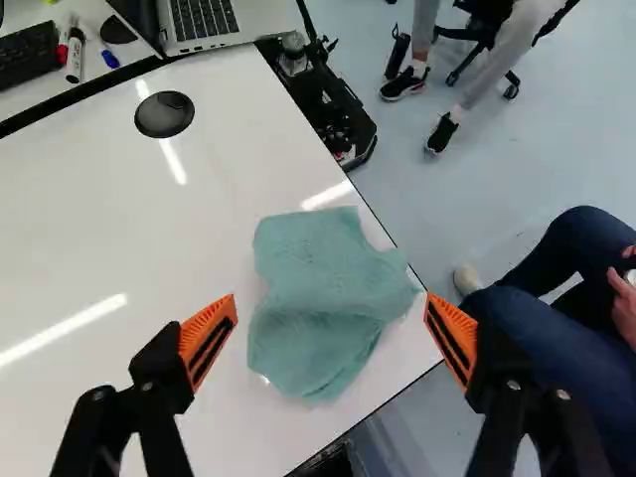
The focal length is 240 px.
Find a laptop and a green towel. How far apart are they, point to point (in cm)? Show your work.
Laptop: pixel (177, 27), depth ≈ 38.7 cm
Green towel: pixel (339, 290), depth ≈ 23.2 cm
Offset in the image plane ≈ 48.7 cm
Depth offset = 38.7 − 23.2 = 15.5 cm
Distance = √(offset in the image plane² + depth offset²) = √(48.7² + 15.5²) = 51.1 cm
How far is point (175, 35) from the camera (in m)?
0.383
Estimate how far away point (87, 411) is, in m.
0.093
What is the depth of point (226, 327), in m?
0.165
